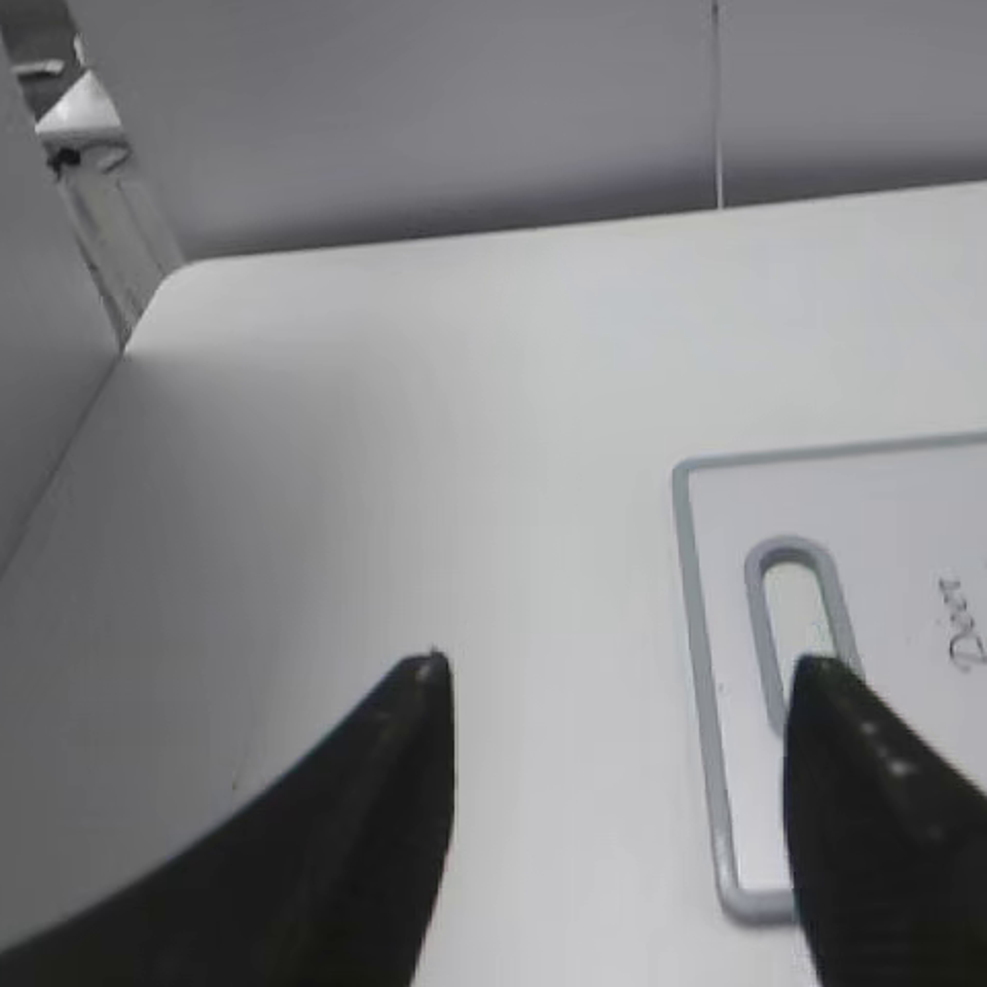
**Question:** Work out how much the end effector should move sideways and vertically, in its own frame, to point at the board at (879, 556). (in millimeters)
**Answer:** In the tool frame, pointing the fingers straight at the board at (879, 556) calls for a shift of 118mm right and 121mm down.

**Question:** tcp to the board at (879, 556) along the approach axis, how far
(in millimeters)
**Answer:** The forward offset of the board from the gripper's fingertips along the gripper's pointing direction is 303mm.

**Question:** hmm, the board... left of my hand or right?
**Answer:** The side of the gripper that the board is on is the right.

